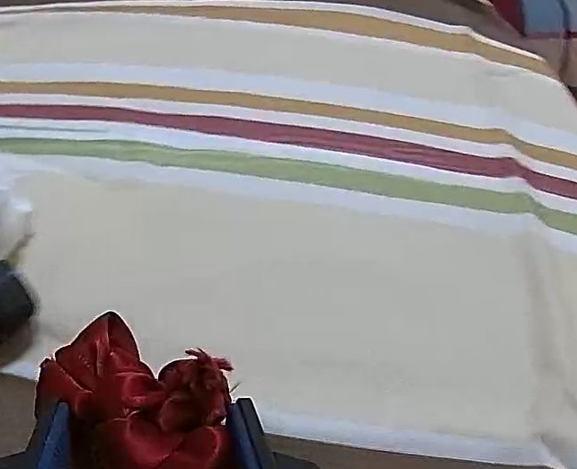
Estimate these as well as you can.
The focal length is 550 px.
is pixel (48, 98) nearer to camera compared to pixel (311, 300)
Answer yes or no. No.
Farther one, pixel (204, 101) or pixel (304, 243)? Pixel (204, 101).
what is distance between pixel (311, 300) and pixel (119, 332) Approximately 5.6 centimetres.
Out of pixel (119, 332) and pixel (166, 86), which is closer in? Pixel (119, 332).
